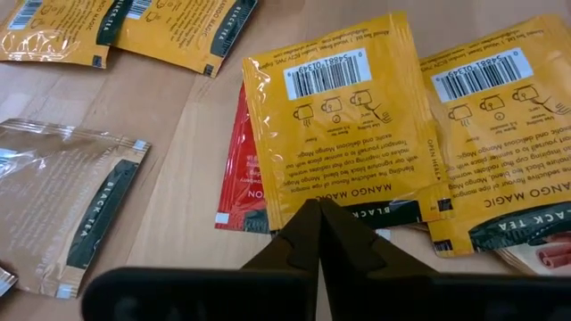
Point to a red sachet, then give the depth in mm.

(243, 178), 115 mm

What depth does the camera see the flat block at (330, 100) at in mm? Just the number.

Can't see any flat block

